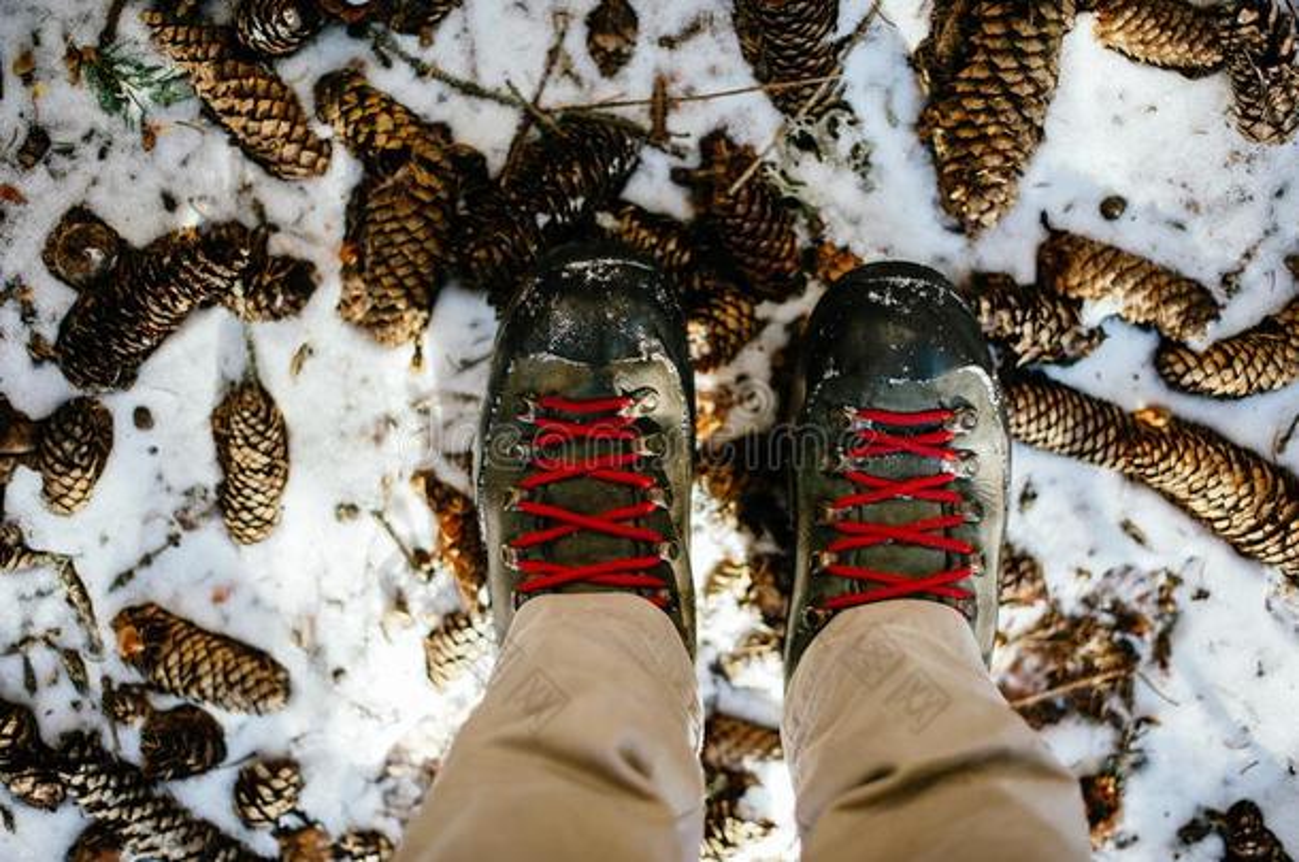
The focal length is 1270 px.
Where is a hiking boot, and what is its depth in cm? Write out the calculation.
Position in the image: (897, 454)
Opposite edges: (889, 599), (901, 267)
Size in pixels = sqrt((901 - 889)^2 + (599 - 267)^2) = 332 px
Actual size: about 17.2 cm
Depth = focal length * actual size / size in pixels = 1270 * 17.2 / 332 = 65.8 cm
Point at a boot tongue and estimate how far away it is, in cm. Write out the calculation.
Position in the image: (588, 501)
Opposite edges: (586, 388), (590, 590)
Size in pixels = sqrt((590 - 586)^2 + (590 - 388)^2) = 202 px
Actual size: about 10.3 cm
Depth = focal length * actual size / size in pixels = 1270 * 10.3 / 202 = 64.8 cm
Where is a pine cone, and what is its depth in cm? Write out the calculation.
Position in the image: (395, 207)
Opposite edges: (382, 92), (405, 341)
Size in pixels = sqrt((405 - 382)^2 + (341 - 92)^2) = 250 px
Actual size: about 13.4 cm
Depth = focal length * actual size / size in pixels = 1270 * 13.4 / 250 = 68.1 cm
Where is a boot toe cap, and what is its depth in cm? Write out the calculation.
Position in the image: (597, 309)
Opposite edges: (510, 309), (680, 309)
Size in pixels = 680 - 510 = 170 px
Actual size: about 8.8 cm
Depth = focal length * actual size / size in pixels = 1270 * 8.8 / 170 = 65.7 cm
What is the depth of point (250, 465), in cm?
70.3
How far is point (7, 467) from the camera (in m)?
0.71
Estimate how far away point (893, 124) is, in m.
0.70
